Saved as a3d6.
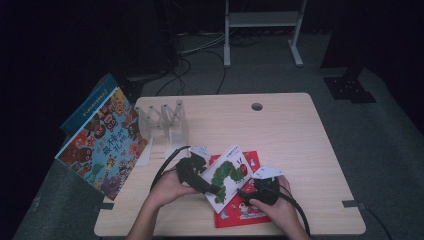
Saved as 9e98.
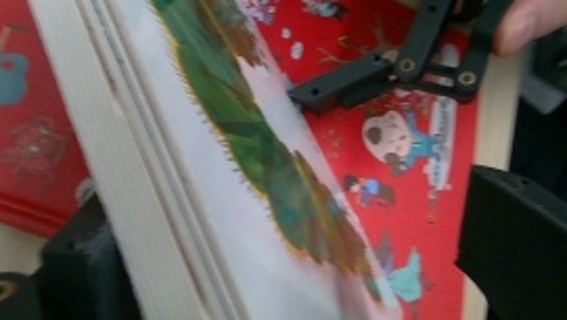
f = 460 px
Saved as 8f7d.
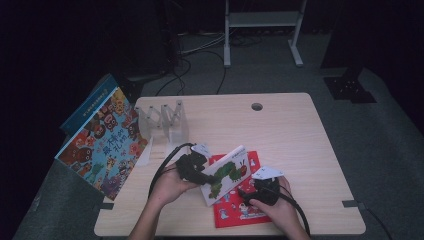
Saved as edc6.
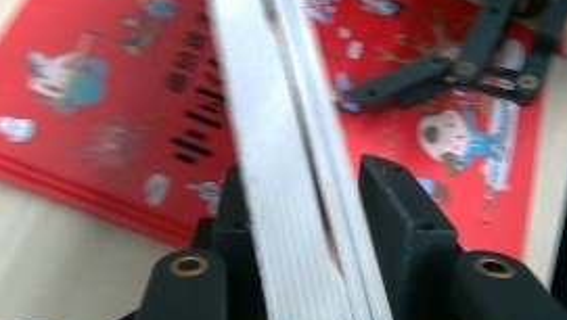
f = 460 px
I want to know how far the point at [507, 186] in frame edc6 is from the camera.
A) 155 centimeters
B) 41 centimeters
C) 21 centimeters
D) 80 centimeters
C) 21 centimeters
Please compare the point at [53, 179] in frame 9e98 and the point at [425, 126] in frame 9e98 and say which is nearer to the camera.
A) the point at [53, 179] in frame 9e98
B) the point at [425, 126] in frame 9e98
A) the point at [53, 179] in frame 9e98
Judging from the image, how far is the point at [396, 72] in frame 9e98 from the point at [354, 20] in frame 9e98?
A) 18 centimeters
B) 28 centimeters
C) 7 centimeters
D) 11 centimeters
C) 7 centimeters
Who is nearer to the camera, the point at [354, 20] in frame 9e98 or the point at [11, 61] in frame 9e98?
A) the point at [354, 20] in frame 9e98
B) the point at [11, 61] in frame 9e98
B) the point at [11, 61] in frame 9e98
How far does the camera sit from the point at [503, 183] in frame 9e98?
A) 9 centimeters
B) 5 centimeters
A) 9 centimeters
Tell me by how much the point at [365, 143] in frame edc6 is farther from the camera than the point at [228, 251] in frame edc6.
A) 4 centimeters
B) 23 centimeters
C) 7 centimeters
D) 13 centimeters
D) 13 centimeters
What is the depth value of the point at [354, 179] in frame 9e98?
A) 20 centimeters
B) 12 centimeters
A) 20 centimeters
